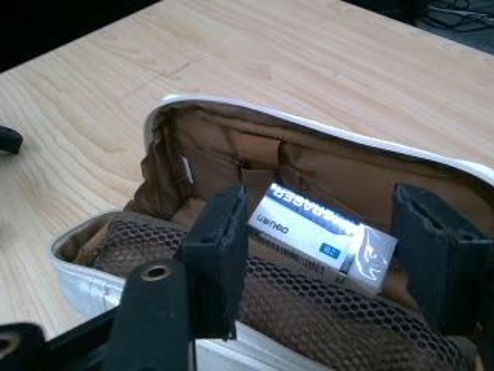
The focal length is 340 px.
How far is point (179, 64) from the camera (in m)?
0.374
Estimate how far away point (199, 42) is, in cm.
39.7
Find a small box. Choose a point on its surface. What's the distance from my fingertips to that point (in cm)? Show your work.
Where the fingertips would meet: pixel (317, 204), depth ≈ 11.2 cm
Small box: pixel (321, 237), depth ≈ 8.4 cm
Ahead = object depth − fingertip depth = 8.4 − 11.2 = -2.8 cm
Right of the fingertips ≈ -0.1 cm
Down from the fingertips ≈ 0.6 cm
Straight-line distance = √(ahead² + right² + down²) = √((-2.8)² + (-0.1)² + 0.6²) = 2.9 cm
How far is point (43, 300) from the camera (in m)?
0.221
